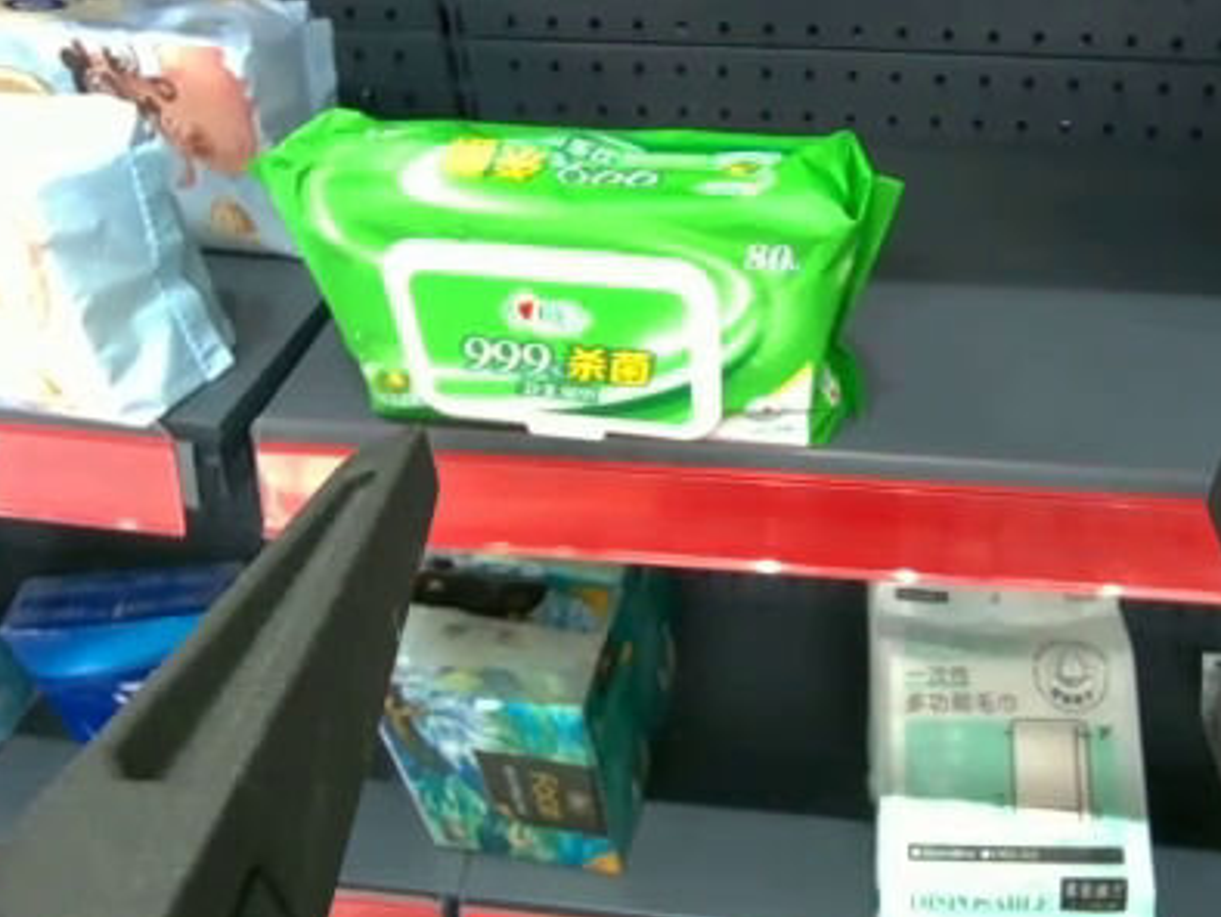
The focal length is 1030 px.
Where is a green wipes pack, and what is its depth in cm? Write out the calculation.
Location: (587, 283)
Edge pixels: (309, 266), (857, 293)
Apparent size = sqrt((857 - 309)^2 + (293 - 266)^2) = 549 px
True size: about 18.4 cm
Depth = focal length * true size / apparent size = 1030 * 18.4 / 549 = 34.5 cm
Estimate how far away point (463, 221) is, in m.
0.328
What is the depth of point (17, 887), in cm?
7.1
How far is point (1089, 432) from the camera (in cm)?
39.8
